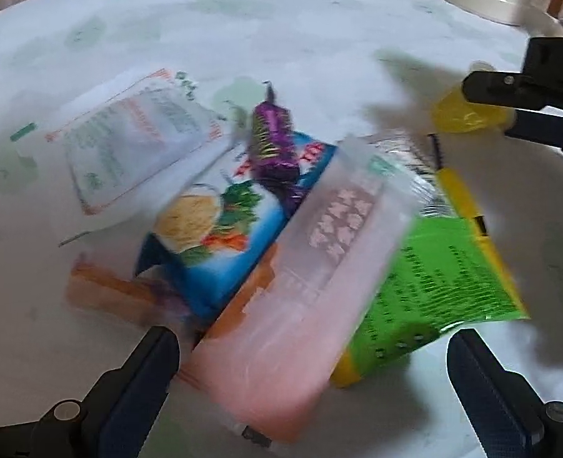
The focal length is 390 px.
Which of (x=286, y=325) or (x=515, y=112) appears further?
(x=515, y=112)

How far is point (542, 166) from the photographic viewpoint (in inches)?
7.83

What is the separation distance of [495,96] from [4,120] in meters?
0.31

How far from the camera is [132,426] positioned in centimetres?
7.7

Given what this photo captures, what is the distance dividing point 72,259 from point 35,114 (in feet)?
0.44

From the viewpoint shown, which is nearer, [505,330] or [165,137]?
[505,330]

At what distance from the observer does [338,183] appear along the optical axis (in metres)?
0.14

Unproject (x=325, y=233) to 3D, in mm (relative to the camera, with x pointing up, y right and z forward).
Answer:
(-1, 15, 129)

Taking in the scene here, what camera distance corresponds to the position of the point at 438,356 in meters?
0.13

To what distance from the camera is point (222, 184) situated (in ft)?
0.49

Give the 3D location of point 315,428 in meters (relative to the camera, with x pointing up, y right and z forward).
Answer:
(-0.067, 0.011, 0.117)

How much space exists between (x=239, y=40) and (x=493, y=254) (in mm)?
232

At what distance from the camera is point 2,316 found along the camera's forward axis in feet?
0.44

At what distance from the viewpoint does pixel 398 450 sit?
0.11 m

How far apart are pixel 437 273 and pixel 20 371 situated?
6.70 inches

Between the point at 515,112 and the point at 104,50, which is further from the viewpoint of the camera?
the point at 104,50

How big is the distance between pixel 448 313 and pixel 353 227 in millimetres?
46

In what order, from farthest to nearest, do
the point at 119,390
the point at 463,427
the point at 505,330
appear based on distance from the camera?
the point at 505,330, the point at 463,427, the point at 119,390

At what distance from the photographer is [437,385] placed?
125 mm

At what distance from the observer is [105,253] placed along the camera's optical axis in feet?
0.51

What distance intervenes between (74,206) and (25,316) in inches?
2.16

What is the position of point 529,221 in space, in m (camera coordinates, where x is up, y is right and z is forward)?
(0.004, 0.130, 0.172)

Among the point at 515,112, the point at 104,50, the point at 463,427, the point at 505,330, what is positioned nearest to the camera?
the point at 463,427
